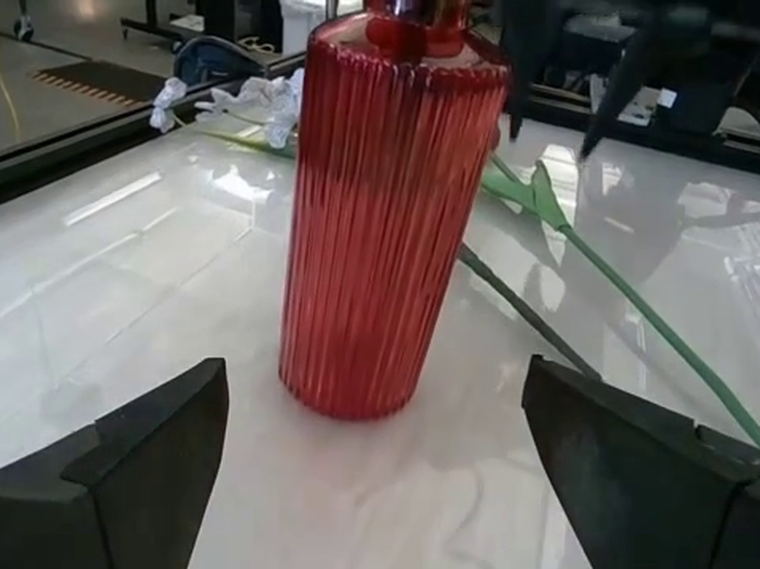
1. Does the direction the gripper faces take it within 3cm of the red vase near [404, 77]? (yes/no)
no
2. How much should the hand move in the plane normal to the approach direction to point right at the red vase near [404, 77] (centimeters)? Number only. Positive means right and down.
[0.5, -6.1]
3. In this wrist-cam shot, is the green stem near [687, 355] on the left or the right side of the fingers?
right
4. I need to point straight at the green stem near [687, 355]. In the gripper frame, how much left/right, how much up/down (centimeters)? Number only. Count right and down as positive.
[14.4, 4.7]
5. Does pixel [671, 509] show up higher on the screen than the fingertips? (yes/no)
no
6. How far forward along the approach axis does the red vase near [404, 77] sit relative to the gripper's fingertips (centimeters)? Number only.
2.5
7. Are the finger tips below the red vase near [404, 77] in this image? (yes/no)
yes
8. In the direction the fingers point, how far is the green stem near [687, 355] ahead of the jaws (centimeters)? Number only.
10.4
